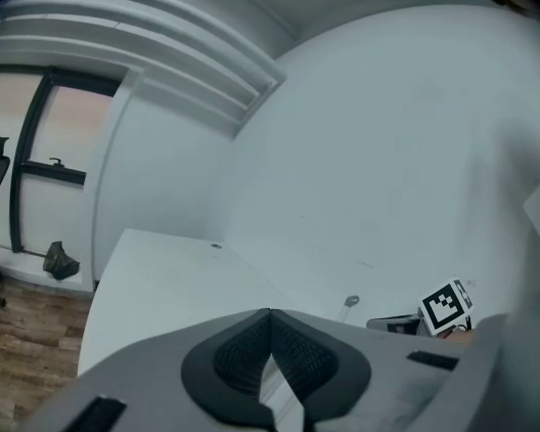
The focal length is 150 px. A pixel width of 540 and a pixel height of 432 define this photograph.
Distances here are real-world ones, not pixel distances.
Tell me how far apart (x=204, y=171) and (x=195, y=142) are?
253 millimetres

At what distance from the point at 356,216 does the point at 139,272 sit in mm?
711

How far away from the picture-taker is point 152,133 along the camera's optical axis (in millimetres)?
966

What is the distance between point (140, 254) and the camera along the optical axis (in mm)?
490

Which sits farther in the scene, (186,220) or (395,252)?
(186,220)

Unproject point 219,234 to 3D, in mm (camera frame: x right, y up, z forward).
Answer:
(-381, -139, 1124)

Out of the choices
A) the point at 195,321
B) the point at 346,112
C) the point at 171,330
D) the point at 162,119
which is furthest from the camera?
the point at 162,119

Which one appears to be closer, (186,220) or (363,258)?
(363,258)

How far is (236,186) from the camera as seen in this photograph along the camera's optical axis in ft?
3.556

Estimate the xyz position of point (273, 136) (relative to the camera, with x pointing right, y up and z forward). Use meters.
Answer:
(0.022, 0.482, 0.898)

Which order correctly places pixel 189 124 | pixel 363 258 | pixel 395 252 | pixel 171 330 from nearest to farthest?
pixel 171 330, pixel 395 252, pixel 363 258, pixel 189 124

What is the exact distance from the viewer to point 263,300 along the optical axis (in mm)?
493

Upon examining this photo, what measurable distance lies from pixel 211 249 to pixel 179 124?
1043 millimetres

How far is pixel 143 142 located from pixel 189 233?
84.9 cm

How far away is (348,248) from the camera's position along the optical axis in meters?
0.441

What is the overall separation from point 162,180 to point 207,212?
1.555 ft

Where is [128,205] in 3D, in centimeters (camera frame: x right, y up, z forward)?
(-109.6, 11.1, 95.9)

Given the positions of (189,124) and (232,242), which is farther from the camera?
(189,124)

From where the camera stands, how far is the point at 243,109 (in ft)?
4.453

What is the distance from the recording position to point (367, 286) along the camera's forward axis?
0.367 m

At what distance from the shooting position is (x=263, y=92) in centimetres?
116.8

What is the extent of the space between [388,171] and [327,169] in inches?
8.62

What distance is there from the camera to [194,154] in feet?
3.945
